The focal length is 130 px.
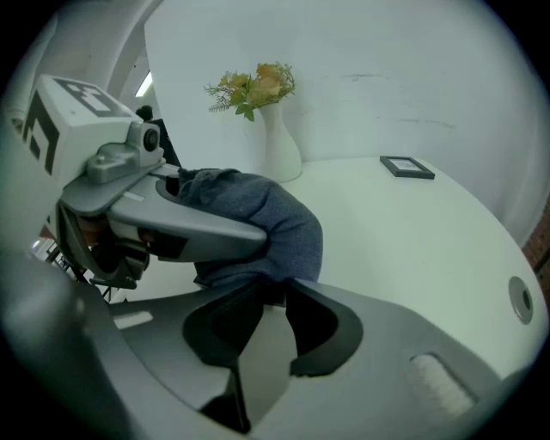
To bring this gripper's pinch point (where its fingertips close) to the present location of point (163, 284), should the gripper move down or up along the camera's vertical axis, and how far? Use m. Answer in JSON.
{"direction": "down", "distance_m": 0.065}

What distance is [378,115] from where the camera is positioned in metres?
0.296

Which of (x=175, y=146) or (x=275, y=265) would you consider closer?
(x=275, y=265)

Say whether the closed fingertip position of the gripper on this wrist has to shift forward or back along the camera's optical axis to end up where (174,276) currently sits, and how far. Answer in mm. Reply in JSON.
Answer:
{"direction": "forward", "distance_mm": 71}

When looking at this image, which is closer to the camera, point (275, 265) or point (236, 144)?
point (275, 265)

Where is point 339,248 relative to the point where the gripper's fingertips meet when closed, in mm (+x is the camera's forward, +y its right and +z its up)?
(34, 82, 15)

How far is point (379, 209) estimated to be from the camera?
172mm

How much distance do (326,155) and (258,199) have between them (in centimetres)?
45.4

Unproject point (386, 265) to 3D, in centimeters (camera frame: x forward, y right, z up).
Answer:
(10.4, 11.3, -5.1)

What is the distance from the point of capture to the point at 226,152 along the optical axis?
0.566m

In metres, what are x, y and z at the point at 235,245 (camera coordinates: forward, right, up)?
(0.081, -0.027, -0.019)

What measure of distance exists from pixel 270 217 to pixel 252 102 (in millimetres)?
288

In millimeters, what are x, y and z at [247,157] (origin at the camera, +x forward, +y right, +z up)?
(552, -131, 267)

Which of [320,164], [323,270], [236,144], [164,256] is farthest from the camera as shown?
[236,144]

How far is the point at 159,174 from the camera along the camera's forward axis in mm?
79

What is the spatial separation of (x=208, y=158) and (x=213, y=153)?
51mm

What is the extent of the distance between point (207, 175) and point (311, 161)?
46.7 cm

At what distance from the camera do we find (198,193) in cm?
7.9

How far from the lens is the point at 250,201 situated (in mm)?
94

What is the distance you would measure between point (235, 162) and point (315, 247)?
1.992 ft

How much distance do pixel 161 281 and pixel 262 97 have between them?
16.45 inches

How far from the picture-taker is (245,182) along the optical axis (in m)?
0.102

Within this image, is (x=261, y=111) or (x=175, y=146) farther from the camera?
(x=175, y=146)

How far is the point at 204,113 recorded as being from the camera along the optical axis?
465 millimetres

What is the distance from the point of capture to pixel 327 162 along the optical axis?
1.340 ft

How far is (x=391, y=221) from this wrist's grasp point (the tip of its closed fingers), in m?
0.179

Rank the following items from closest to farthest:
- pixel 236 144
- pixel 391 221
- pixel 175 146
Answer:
1. pixel 391 221
2. pixel 236 144
3. pixel 175 146
